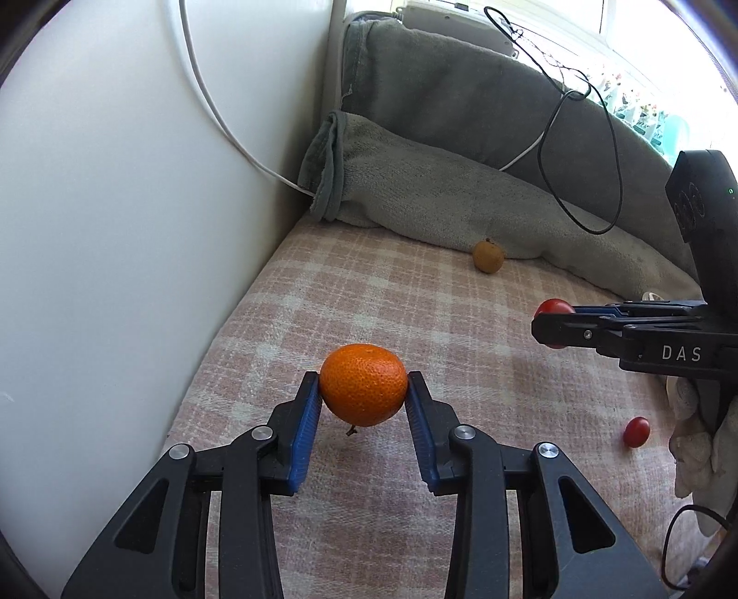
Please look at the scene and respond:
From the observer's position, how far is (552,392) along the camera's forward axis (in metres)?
0.158

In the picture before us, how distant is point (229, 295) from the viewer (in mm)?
177

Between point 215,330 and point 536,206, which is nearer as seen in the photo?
point 215,330

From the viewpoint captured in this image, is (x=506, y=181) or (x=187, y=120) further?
(x=506, y=181)

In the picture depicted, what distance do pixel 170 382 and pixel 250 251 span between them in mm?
110

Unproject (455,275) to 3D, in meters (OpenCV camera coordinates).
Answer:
(0.077, -0.026, 0.226)

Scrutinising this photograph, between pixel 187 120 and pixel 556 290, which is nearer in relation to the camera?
pixel 187 120

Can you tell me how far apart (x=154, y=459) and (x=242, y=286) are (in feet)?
0.435

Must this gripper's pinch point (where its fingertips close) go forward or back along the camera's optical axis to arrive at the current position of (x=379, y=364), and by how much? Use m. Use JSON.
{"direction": "back", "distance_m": 0.024}

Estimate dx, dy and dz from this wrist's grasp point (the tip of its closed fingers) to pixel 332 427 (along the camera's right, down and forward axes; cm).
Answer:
(-1.5, 2.5, 0.0)

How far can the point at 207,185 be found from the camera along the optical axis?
0.124 metres

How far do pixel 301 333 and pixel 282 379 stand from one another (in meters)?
0.033

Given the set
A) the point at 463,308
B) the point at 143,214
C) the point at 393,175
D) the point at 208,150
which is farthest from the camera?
the point at 393,175

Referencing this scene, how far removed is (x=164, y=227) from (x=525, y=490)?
0.169m

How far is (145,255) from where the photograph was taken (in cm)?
9.3

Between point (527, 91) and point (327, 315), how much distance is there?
282 mm

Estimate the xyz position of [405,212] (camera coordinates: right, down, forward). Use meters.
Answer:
(0.036, -0.081, 0.235)

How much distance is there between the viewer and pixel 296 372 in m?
0.150

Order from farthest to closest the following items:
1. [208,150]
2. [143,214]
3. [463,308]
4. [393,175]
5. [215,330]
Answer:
[393,175] → [463,308] → [215,330] → [208,150] → [143,214]

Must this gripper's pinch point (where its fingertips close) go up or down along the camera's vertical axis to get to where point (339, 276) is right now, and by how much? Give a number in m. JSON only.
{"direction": "up", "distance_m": 0.056}

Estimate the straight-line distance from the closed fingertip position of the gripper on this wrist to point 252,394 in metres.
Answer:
0.060

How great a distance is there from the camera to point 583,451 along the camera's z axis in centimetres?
12.7

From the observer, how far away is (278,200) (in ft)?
0.714

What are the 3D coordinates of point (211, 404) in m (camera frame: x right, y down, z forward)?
(-0.081, 0.053, 0.130)

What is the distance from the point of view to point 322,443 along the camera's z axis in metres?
0.124

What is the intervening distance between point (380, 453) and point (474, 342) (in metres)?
0.099

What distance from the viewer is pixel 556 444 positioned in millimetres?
132
